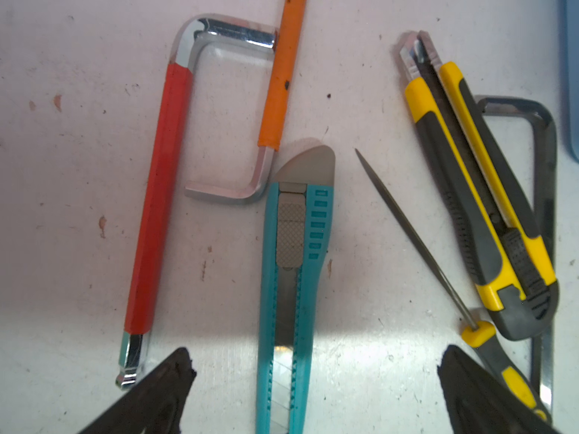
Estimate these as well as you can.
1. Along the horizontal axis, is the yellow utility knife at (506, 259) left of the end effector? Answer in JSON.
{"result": false}
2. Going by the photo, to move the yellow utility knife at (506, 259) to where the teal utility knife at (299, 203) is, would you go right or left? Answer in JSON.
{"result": "left"}
